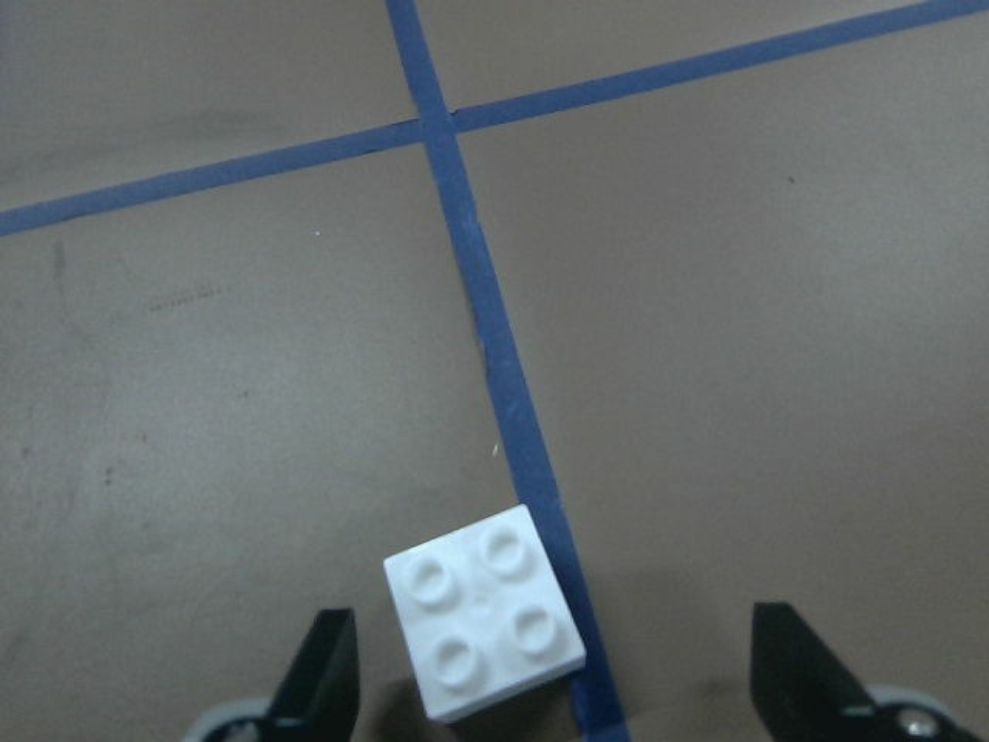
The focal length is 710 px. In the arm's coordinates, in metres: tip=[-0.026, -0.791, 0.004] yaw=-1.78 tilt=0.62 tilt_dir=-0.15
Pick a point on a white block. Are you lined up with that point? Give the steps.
White block: pixel (489, 629)
Going straight down, the gripper lands at: (552, 634)
Offset right in the picture ≈ -0.013 m
Offset up in the picture ≈ -0.004 m
Picture right, in the arm's axes = (cos(yaw), sin(yaw)) = (cos(-1.78), sin(-1.78)) = (-0.208, -0.978)
Picture up, in the arm's axes = (-sin(yaw), cos(yaw)) = (0.978, -0.208)
Move = offset right × picture right + offset up × picture up = -0.013 × (-0.208, -0.978) + (-0.004) × (0.978, -0.208) = (-0.001, 0.014) m
New position = tip + move = (-0.026, -0.791) + (-0.001, 0.014) = (-0.027, -0.777) m
Distance to move = √((-0.001)² + 0.014²) = 0.014 m
Lined up (within 0.02 m)? 0.014 < 0.02, so yes
